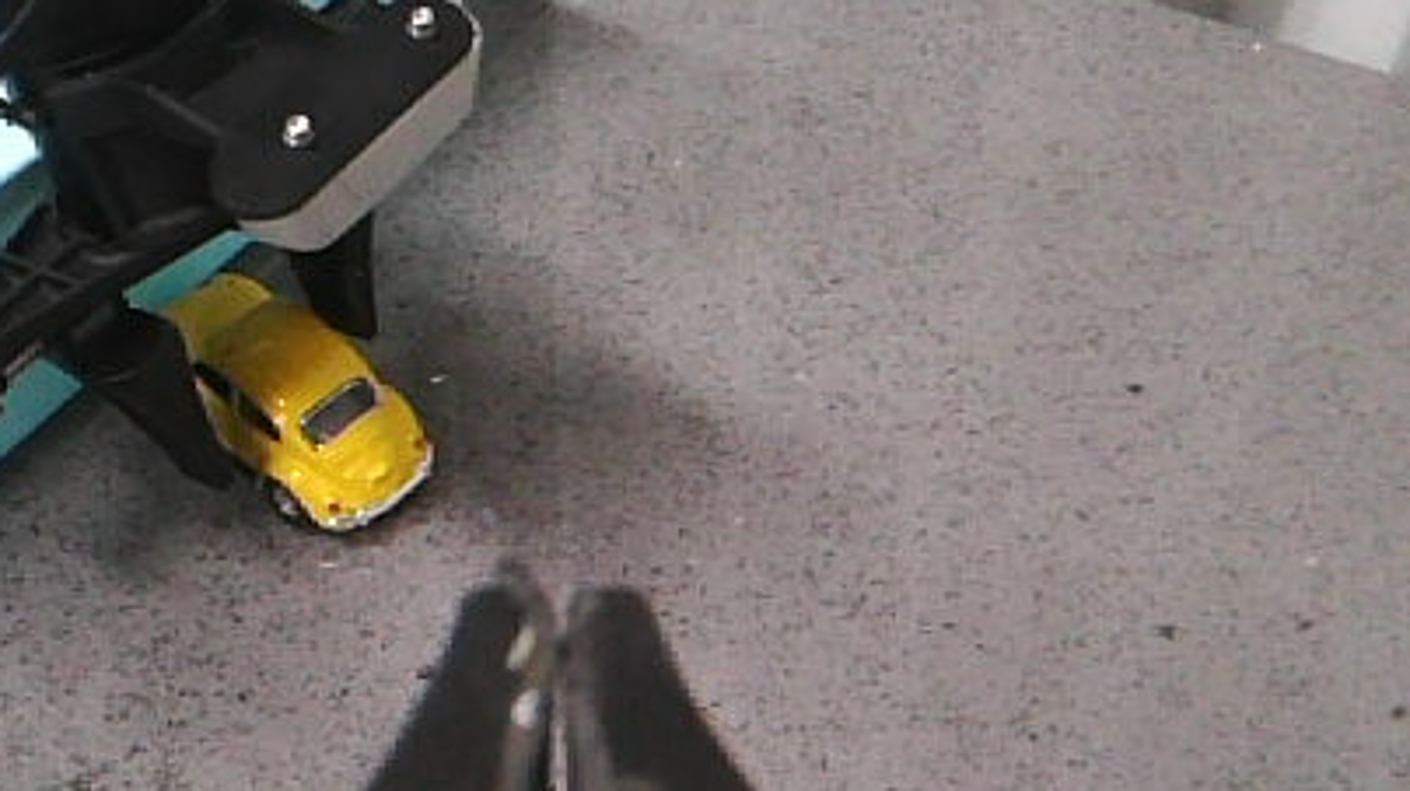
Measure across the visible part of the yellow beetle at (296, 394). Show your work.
Physical size ≈ 4.8 cm
Edge pixels: (227, 449), (356, 347)
Apparent size = √((356 − 227)² + (449 − 347)²) = 164 px
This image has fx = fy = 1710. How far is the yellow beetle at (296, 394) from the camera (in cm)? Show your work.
Distance = focal length × physical size / apparent size = 1710 × 4.8 / 164 = 50.0 cm
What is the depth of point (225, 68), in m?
0.391
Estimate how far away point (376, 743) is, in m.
0.448
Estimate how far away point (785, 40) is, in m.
0.673
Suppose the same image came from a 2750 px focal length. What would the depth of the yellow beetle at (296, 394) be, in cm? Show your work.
Distance = focal length × physical size / apparent size = 2750 × 4.8 / 164 = 80.5 cm
